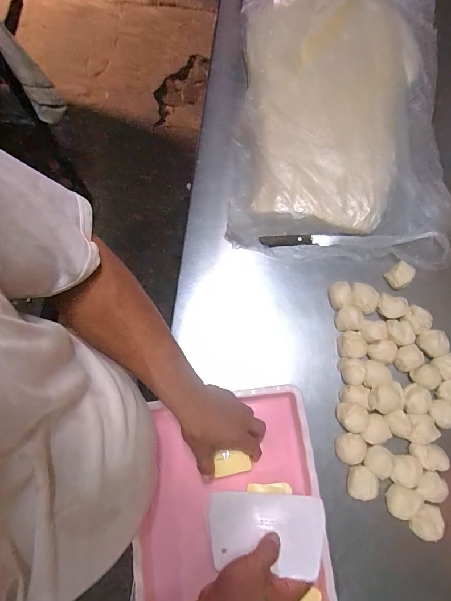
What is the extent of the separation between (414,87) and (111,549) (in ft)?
2.90

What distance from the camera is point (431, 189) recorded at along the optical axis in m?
0.63

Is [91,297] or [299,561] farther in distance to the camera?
[299,561]

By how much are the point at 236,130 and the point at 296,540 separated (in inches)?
25.31

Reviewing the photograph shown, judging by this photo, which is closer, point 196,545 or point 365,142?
point 196,545

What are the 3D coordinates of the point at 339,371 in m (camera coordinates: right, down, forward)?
(0.195, 0.122, 0.560)

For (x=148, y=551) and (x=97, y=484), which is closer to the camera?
(x=97, y=484)

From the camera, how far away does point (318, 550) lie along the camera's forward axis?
1.256ft

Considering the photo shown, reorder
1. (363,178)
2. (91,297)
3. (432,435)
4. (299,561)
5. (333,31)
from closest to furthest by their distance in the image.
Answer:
(91,297) < (299,561) < (432,435) < (363,178) < (333,31)

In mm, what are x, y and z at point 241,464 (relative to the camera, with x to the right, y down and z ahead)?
(25, 242, 479)

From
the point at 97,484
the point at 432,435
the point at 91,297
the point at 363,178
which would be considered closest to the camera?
the point at 97,484

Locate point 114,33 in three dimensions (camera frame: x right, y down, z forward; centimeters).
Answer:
(-20.6, -49.9, 66.9)

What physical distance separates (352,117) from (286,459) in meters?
0.61

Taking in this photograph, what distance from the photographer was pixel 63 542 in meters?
0.25

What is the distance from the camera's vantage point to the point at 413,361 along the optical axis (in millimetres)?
545

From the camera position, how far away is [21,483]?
218mm

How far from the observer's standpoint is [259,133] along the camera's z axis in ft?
1.98

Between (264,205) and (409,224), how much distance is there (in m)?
0.28

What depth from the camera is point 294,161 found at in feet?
1.96

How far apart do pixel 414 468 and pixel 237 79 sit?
755 millimetres

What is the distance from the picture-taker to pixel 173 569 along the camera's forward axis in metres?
0.45

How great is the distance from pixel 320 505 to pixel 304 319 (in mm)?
289

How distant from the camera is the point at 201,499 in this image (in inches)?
19.69
